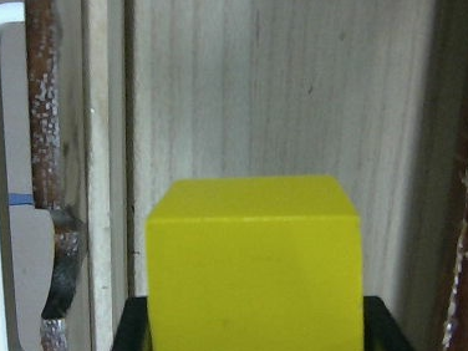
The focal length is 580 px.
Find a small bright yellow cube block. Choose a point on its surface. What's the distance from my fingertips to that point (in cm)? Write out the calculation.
Where the fingertips would meet: at (252, 327), depth ≈ 16.0 cm
Small bright yellow cube block: at (255, 258), depth ≈ 13.1 cm
Ahead = object depth − fingertip depth = 13.1 − 16.0 = -2.9 cm
Right of the fingertips ≈ -0.1 cm
Down from the fingertips ≈ -2.6 cm
Total distance = √(ahead² + right² + down²) = √((-2.9)² + (-0.1)² + (-2.6)²) = 3.9 cm
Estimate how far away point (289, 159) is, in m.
0.256
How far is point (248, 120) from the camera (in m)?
0.251
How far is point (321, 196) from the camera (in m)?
0.149
